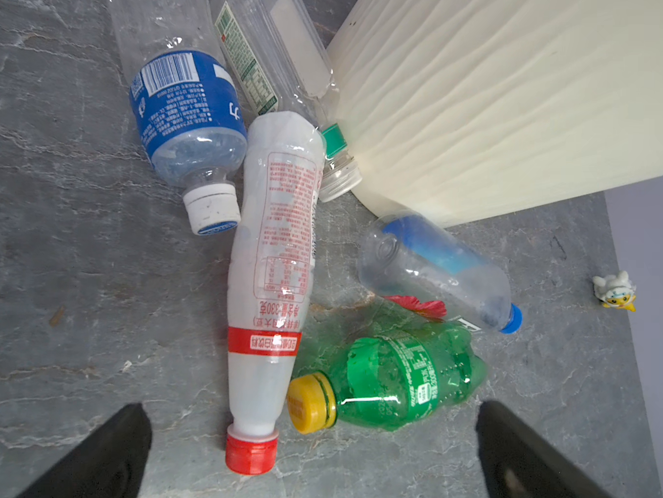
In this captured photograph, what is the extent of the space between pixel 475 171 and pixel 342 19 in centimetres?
24.2

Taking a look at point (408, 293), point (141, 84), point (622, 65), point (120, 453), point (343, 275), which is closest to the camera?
point (120, 453)

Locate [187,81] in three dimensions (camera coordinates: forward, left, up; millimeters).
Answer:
(173, 80, 86)

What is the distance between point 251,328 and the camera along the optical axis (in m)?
0.190

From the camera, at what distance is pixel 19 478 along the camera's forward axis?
0.152 meters

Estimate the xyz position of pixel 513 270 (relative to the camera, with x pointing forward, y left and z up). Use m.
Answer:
(0.447, -0.231, -0.024)

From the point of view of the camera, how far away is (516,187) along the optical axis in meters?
0.235

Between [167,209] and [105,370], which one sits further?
[167,209]

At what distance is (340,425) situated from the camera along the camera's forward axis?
258mm

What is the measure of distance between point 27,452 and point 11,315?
0.064 m

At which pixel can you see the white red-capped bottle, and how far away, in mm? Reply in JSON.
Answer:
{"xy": [272, 263], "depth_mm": 193}

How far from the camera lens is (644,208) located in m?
0.670

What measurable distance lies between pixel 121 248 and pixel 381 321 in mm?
214

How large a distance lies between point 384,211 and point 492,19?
162mm

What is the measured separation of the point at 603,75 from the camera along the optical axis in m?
0.158

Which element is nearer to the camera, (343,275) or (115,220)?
(115,220)

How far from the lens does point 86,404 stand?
172 mm

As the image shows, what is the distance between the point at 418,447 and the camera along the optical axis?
29.8 centimetres
